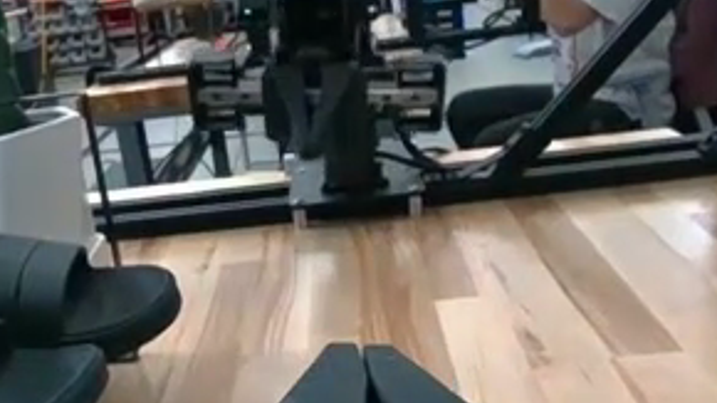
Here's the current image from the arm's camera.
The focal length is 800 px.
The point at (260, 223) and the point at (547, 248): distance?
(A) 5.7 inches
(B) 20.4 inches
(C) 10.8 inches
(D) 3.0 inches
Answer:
(C)
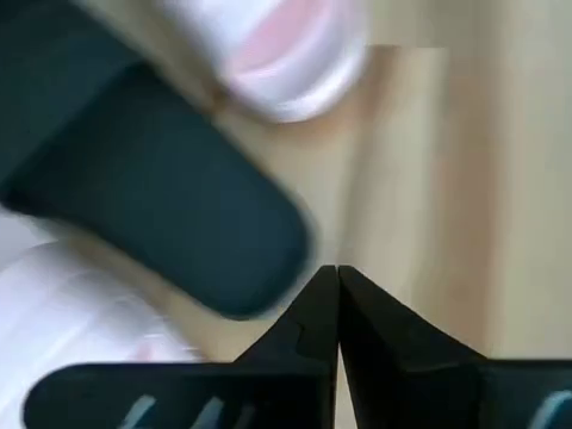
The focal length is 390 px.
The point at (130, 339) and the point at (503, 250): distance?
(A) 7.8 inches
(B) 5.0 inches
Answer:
(A)
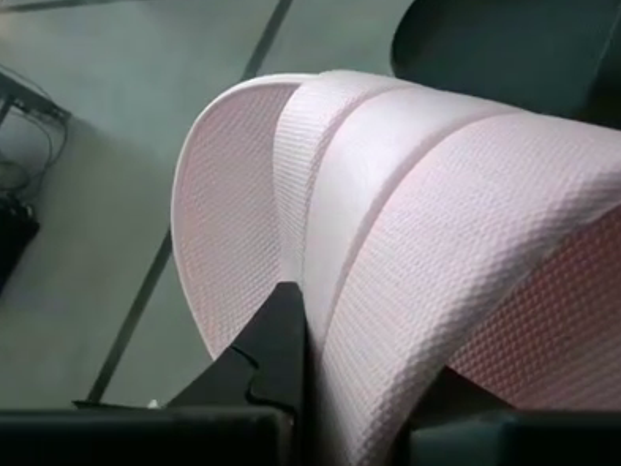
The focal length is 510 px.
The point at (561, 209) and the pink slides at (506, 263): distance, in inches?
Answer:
0.4 inches
